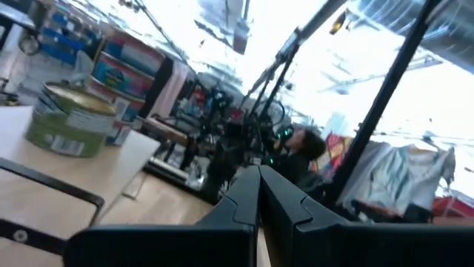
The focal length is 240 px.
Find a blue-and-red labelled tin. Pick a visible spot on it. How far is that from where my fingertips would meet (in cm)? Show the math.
Where the fingertips would meet: at (260, 177), depth ≈ 11.0 cm
Blue-and-red labelled tin: at (114, 73), depth ≈ 35.3 cm
Ahead = object depth - fingertip depth = 35.3 - 11.0 = 24.3 cm
Right of the fingertips ≈ -19.4 cm
Down from the fingertips ≈ -11.0 cm
Total distance = sqrt(ahead^2 + right^2 + down^2) = sqrt(24.3^2 + (-19.4)^2 + (-11.0)^2) = 33.0 cm
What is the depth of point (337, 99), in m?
4.214
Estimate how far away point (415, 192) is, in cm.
239.4
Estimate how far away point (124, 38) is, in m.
0.345
